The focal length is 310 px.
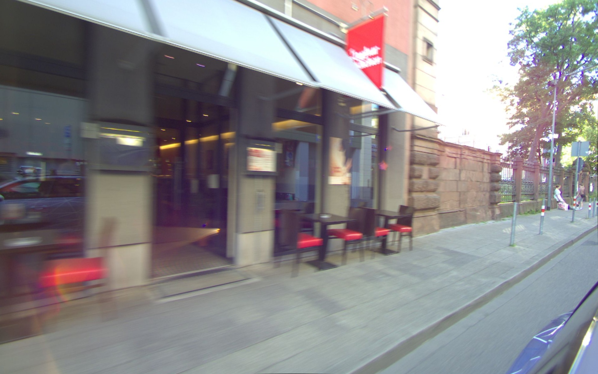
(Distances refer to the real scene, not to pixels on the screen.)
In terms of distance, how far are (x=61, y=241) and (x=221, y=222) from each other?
7.60 ft

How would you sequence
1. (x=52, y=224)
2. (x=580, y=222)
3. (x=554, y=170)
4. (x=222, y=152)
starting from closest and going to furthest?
(x=52, y=224) < (x=222, y=152) < (x=580, y=222) < (x=554, y=170)

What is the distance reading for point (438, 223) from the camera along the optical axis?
27.6 feet

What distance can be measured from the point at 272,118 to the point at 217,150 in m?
1.35

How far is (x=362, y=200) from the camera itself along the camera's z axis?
7.31m

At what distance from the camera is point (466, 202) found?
1004cm

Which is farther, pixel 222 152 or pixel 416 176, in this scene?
pixel 416 176

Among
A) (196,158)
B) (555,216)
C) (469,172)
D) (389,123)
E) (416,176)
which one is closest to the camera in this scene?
(196,158)

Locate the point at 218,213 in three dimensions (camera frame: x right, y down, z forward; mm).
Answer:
(-1386, 513, 5578)

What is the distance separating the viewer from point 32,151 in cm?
299

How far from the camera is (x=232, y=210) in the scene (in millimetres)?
4639

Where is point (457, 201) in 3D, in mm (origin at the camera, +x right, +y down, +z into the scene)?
(4981, 528, 9499)

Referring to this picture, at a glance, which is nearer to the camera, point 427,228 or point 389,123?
point 389,123

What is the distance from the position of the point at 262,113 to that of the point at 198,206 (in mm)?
2328

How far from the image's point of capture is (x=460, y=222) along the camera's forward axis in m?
9.53

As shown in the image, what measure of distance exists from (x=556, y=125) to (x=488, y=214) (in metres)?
16.0

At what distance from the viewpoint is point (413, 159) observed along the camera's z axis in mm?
7669

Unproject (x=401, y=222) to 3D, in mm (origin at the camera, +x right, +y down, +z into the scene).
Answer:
(2195, 776, 6372)

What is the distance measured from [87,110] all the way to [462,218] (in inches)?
389

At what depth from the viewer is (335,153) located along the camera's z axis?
18.6ft

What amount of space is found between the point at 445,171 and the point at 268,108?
649 centimetres

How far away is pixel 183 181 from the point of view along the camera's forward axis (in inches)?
241

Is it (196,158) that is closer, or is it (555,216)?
(196,158)
